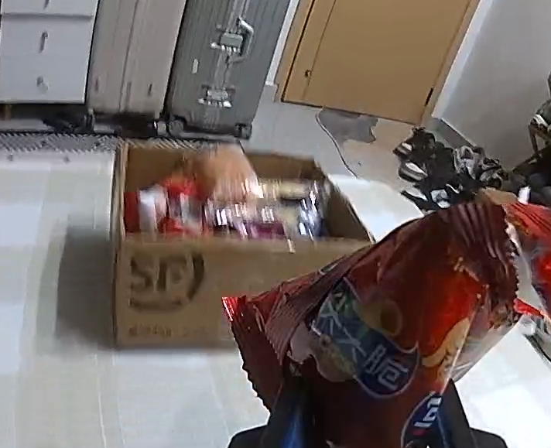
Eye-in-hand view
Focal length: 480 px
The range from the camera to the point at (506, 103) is 240 centimeters.
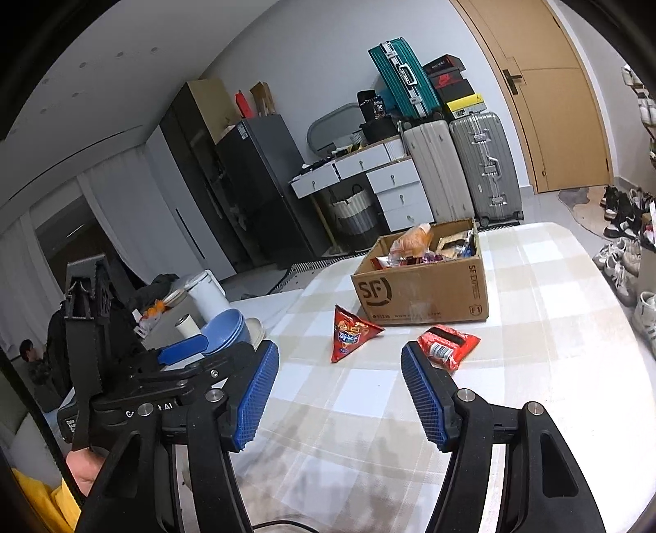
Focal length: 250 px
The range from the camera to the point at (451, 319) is 38 centimeters.
